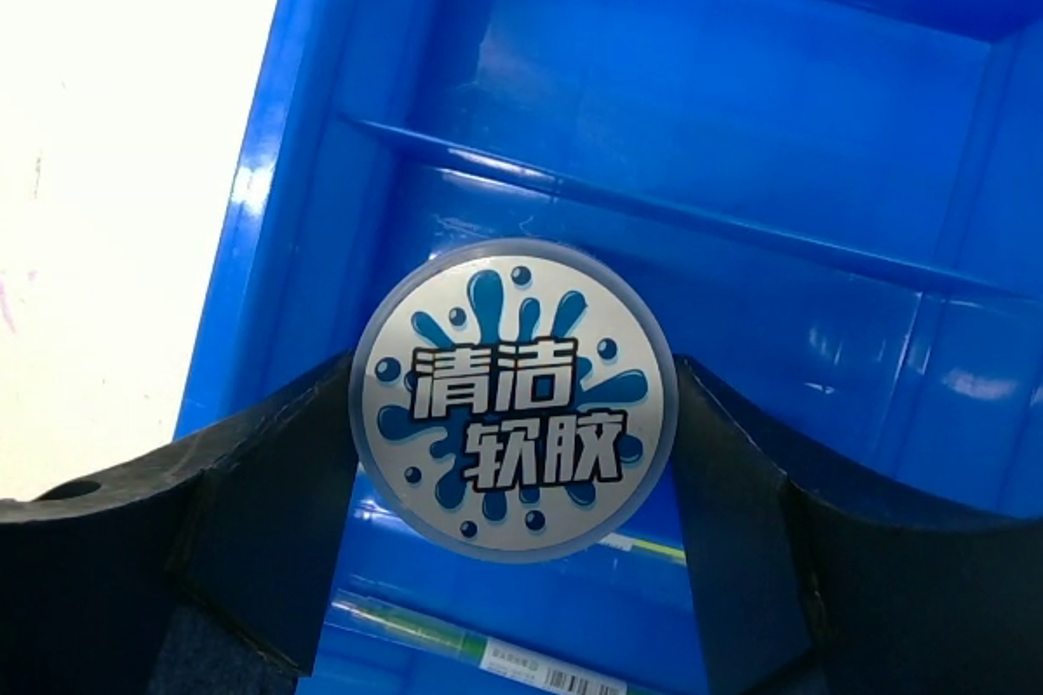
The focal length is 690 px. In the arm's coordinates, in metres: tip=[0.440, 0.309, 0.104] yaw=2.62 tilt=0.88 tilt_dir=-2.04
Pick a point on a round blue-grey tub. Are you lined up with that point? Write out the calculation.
Round blue-grey tub: pixel (512, 398)
Spot straight below the gripper: (514, 370)
Error right in the picture ≈ 0.002 m
Error up in the picture ≈ -0.003 m
Picture right, in the arm's axes = (cos(yaw), sin(yaw)) = (cos(2.62), sin(2.62)) = (-0.867, 0.498)
Picture up, in the arm's axes = (-sin(yaw), cos(yaw)) = (-0.498, -0.867)
Move = error right * picture right + error up * picture up = 0.002 * (-0.867, 0.498) + (-0.003) * (-0.498, -0.867) = (0.000, 0.004) m
Target = tip + move = (0.440, 0.309) + (0.000, 0.004) = (0.440, 0.313) m
Distance to move = sqrt(0.000^2 + 0.004^2) = 0.004 m
Lined up (within 0.02 m)? 0.004 < 0.02, so yes
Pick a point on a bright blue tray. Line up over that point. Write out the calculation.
Bright blue tray: pixel (699, 98)
Spot straight below the gripper: (514, 370)
Error right in the picture ≈ 0.051 m
Error up in the picture ≈ 0.079 m
Picture right, in the arm's axes = (cos(yaw), sin(yaw)) = (cos(2.62), sin(2.62)) = (-0.867, 0.498)
Picture up, in the arm's axes = (-sin(yaw), cos(yaw)) = (-0.498, -0.867)
Move = error right * picture right + error up * picture up = 0.051 * (-0.867, 0.498) + 0.079 * (-0.498, -0.867) = (-0.084, -0.043) m
Target = tip + move = (0.440, 0.309) + (-0.084, -0.043) = (0.356, 0.266) m
Distance to move = sqrt((-0.084)^2 + (-0.043)^2) = 0.094 m
Already lined up (within 0.02 m)? 0.094 >= 0.02, so no
